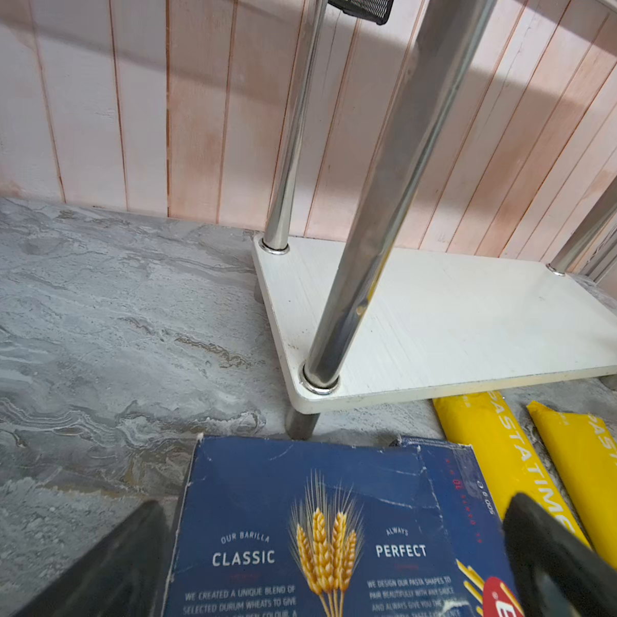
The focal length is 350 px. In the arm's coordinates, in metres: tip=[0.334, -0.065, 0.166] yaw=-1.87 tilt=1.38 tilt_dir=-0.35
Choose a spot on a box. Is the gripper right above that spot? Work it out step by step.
Box: at (305, 534)
Going straight down, the gripper lands at: (284, 603)
Gap right in the image ≈ 0.007 m
Gap up in the image ≈ 0.026 m
Image right, in the arm's axes = (cos(yaw), sin(yaw)) = (cos(-1.87), sin(-1.87)) = (-0.295, -0.956)
Image up, in the arm's axes = (-sin(yaw), cos(yaw)) = (0.956, -0.295)
Move = gap right × image right + gap up × image up = 0.007 × (-0.295, -0.956) + 0.026 × (0.956, -0.295) = (0.023, -0.014) m
Goal = tip + move = (0.334, -0.065) + (0.023, -0.014) = (0.357, -0.079) m
Distance to move = √(0.023² + (-0.014)²) = 0.027 m
Lined up (within 0.02 m)? 0.027 ≥ 0.02, so no
